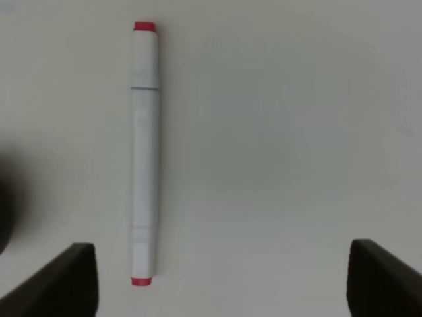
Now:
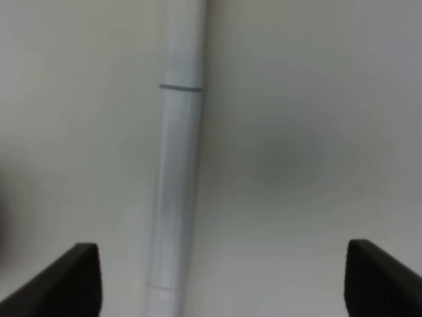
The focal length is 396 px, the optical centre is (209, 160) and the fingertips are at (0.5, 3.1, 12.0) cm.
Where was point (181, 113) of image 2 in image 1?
[145, 108]
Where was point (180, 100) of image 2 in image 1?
[144, 98]
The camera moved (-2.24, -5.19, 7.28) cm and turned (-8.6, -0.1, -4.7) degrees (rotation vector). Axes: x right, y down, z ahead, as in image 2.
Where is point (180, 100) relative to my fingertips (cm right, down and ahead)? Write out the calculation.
Match in image 1: (144, 98)
Lens distortion: small
Corrected for the turn = (144, 98) rotated by (8.6, 0.1, 4.7) degrees = (150, 30)
Parallax in y = 30 - 100 = -70 px
Pixels from centre = 30 - 160 = -130 px
Depth = (focal length * move down - pixels from centre * move ahead) / parallax = (396 * (-5.19) - (-130) * 7.28) / (-70) = (-2055.24 - (-946.4)) / (-70) = -1108.84 / (-70) = 15.8 cm
Right of the camera = (x - centre x) * depth / focal length = (180 - 209) * 15.8 / 396 = -1.2 cm
Down from the camera = (y - centre y) * depth / focal length = (100 - 160) * 15.8 / 396 = -2.4 cm
Offset = (right, down, depth) - fingertips = (-1.2, -2.4, 15.8) - (0.5, 3.1, 12.0) = (-1.7, -5.5, 3.8) cm
Would the fingertips close on that exact spot? no
